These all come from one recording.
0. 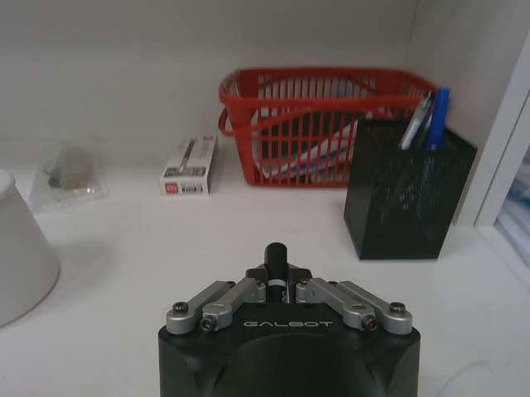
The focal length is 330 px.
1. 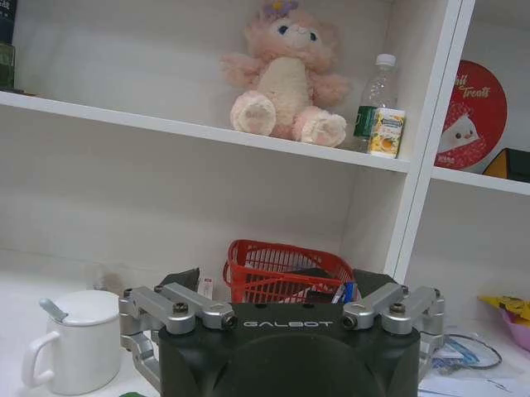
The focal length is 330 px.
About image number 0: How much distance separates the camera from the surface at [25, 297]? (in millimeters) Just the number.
243
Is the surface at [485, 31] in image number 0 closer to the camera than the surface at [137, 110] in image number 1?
Yes.
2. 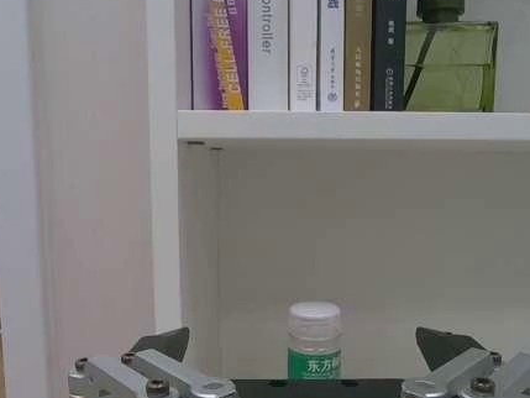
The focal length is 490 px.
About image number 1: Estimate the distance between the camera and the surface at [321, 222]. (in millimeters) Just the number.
750
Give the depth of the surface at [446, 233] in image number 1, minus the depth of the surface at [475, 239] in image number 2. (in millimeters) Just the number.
203
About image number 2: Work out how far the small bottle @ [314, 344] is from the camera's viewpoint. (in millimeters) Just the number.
347
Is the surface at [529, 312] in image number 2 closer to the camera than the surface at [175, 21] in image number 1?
Yes.
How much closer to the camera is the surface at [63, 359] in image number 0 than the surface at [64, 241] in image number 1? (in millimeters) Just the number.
527
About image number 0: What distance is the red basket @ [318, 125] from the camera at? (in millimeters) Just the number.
345
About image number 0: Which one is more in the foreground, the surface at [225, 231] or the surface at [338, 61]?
surface at [225, 231]
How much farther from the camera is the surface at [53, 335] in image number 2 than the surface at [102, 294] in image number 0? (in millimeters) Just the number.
328
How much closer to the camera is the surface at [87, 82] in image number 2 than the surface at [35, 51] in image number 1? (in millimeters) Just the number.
106
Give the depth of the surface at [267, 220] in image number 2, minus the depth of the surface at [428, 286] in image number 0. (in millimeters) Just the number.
301
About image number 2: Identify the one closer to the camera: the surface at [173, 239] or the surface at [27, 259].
surface at [173, 239]
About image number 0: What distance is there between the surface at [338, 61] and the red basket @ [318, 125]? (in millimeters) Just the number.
187
